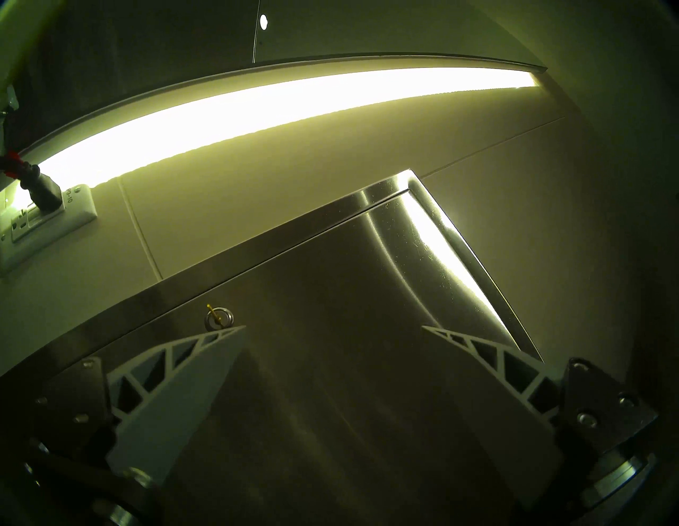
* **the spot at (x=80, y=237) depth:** 19 centimeters.
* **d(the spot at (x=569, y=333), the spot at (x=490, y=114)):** 44 centimeters.
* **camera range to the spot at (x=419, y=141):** 36 centimeters.
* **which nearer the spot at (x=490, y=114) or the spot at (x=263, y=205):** The spot at (x=263, y=205).
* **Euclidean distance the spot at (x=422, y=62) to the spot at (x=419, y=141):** 16 centimeters.
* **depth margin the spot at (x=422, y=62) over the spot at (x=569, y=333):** 6 centimeters.
